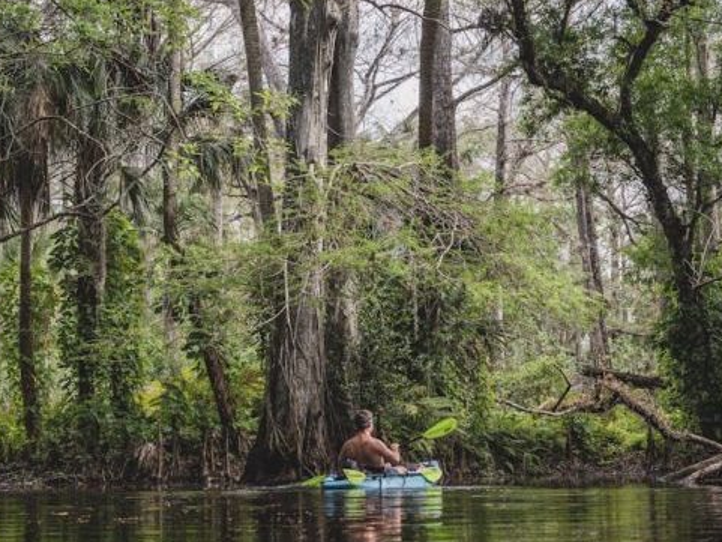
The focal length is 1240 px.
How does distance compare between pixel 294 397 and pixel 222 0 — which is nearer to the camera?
pixel 294 397

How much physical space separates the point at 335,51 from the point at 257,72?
4.34 ft

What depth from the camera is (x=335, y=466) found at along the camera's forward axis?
1779cm

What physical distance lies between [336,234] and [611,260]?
28095 millimetres

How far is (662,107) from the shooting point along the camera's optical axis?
68.0ft

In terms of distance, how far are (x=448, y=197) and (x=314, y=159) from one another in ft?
6.94

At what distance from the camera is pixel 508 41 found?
24778 millimetres

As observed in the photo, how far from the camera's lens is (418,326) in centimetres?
2038

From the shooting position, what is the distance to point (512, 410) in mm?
22779

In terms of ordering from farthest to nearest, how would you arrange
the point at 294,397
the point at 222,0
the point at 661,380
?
the point at 222,0 → the point at 661,380 → the point at 294,397

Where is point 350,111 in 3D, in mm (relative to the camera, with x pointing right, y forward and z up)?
(-172, 20259, 2596)

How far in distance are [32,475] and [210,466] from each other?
9.78 ft

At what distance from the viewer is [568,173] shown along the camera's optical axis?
22.0m

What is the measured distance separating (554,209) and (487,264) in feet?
6.30

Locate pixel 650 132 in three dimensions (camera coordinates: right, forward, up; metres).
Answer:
(4.73, 20.72, 2.27)

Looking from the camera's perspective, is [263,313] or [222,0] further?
[222,0]

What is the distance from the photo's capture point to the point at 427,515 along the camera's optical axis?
11.0 m

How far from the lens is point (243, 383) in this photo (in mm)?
21444

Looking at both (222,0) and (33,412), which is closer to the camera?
(33,412)

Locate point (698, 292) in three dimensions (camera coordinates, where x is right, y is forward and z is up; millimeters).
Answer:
(5416, 20490, -331)

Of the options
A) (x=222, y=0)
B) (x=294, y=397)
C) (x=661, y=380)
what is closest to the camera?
(x=294, y=397)

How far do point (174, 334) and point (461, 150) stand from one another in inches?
406

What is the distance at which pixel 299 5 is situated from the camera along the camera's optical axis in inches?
759
